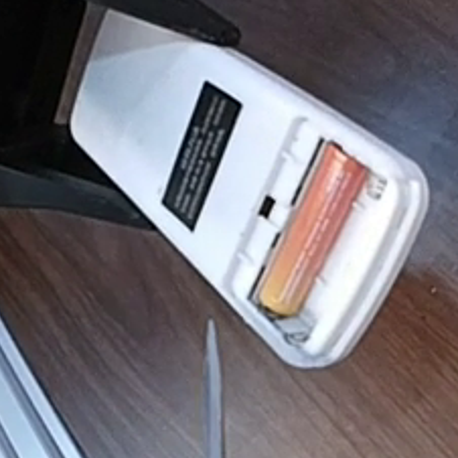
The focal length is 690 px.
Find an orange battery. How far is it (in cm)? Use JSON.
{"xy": [337, 183], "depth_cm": 14.7}
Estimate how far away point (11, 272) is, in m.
0.457
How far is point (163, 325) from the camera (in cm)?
37.3
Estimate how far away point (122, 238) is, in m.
0.409
